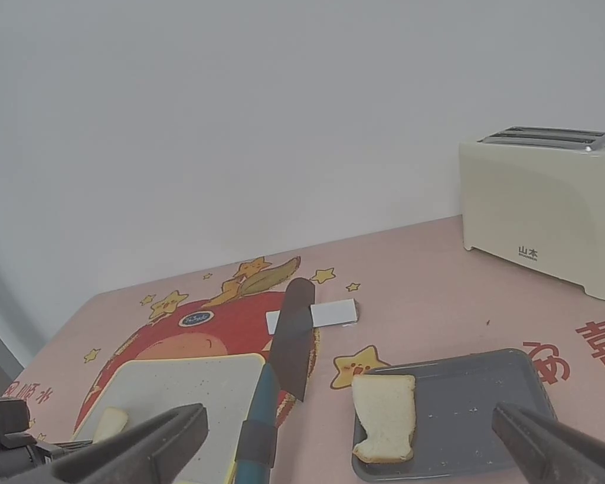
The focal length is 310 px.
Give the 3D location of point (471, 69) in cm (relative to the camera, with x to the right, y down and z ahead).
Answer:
(25.6, -27.9, 40.4)

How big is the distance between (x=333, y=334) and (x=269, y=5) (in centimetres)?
49.9

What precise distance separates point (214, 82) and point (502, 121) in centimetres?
48.6

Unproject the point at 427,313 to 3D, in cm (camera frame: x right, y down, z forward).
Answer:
(14.3, 8.2, 32.9)

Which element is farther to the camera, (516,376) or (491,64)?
(491,64)

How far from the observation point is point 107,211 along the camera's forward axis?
644 millimetres

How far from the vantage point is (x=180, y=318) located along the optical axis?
1.661 feet

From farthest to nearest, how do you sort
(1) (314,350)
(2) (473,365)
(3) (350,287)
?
(3) (350,287) → (1) (314,350) → (2) (473,365)

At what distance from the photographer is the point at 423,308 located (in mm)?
339

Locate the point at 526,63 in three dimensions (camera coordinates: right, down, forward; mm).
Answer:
(348, -299, 375)

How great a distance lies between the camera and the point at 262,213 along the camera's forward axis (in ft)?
1.906

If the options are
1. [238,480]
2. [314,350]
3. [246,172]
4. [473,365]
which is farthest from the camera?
[246,172]

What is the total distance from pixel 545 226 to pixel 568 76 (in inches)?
12.92

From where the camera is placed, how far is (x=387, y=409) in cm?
22.3

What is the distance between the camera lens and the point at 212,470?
0.771ft

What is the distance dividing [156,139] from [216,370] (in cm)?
43.6

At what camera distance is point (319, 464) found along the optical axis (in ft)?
0.709

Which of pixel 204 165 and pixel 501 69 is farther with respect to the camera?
pixel 204 165

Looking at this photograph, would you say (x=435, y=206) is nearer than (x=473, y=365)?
No

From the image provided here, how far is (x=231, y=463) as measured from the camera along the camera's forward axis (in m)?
0.237

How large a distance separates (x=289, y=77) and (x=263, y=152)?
0.134 metres

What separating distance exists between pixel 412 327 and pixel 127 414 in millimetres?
357

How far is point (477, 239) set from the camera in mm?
382
